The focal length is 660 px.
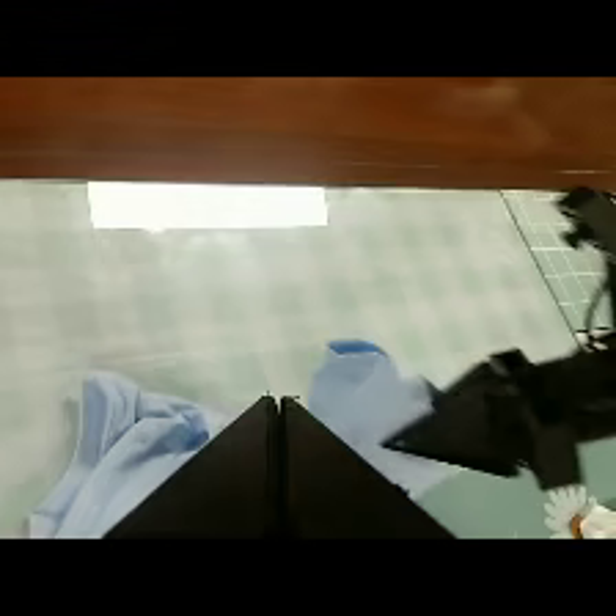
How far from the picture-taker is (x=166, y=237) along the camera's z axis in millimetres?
677

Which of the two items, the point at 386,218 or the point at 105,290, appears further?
the point at 386,218

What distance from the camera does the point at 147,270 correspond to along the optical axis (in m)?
0.648

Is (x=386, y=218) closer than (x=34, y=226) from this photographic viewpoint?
No

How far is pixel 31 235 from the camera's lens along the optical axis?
0.607 metres

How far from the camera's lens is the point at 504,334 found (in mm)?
860

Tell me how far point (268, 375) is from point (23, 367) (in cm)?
22.9

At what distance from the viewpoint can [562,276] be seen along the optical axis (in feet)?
3.227

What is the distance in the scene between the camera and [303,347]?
2.284 feet

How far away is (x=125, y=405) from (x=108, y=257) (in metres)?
0.151

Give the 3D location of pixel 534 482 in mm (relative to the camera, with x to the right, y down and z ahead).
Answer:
(287, 191, 766)

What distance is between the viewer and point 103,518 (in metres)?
0.525

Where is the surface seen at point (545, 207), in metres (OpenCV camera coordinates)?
(0.411, -0.177, 1.049)

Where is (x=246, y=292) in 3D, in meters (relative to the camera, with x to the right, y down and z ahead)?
(-0.043, -0.027, 0.693)

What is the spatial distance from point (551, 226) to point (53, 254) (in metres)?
0.760

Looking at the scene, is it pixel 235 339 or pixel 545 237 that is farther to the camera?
pixel 545 237

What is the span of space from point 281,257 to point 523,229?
1.462 feet

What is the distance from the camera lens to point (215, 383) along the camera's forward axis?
2.058ft

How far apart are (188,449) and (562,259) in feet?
2.256

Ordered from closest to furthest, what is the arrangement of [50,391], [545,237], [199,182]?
[50,391] → [199,182] → [545,237]

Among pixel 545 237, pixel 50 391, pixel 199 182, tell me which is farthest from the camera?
pixel 545 237

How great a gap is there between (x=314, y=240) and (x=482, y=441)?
0.420m

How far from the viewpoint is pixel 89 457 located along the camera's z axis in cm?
54.1
